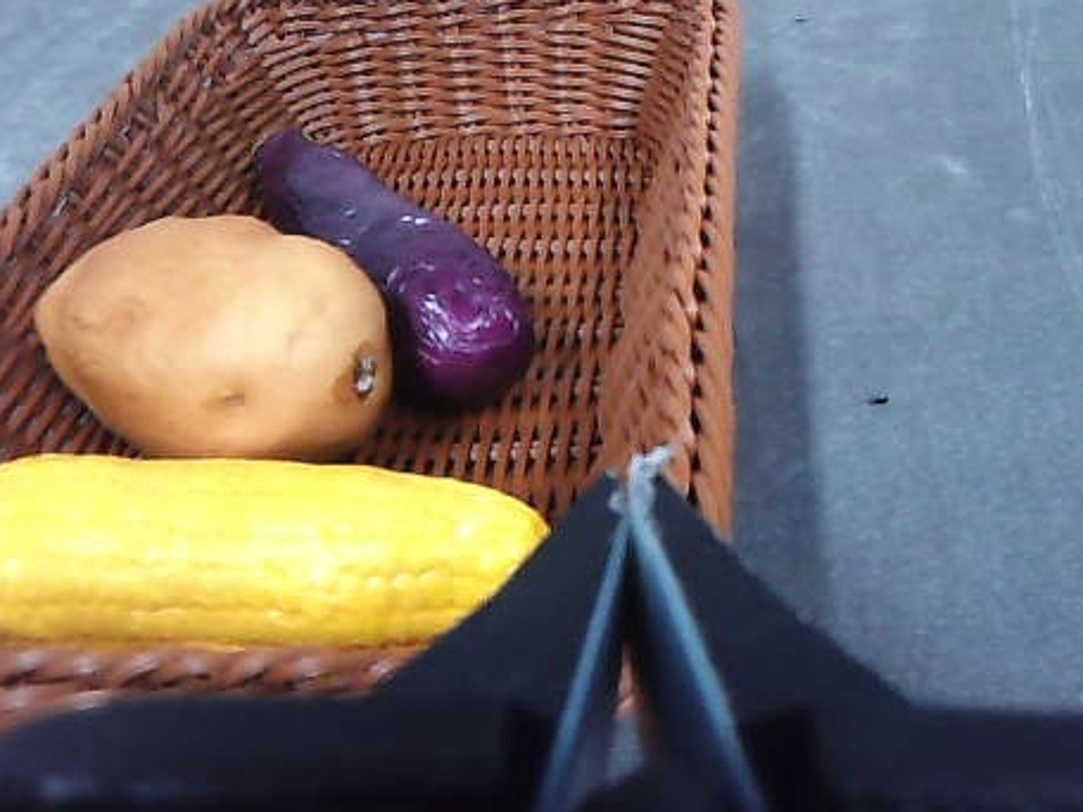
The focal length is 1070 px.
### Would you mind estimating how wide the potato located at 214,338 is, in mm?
approximately 81 mm

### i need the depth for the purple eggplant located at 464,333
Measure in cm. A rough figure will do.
approximately 26 cm

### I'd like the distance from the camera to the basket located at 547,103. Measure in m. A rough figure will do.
approximately 0.39 m

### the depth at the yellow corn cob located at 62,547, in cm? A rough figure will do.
approximately 21 cm

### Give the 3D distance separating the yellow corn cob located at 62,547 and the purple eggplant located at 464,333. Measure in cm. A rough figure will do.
approximately 9 cm

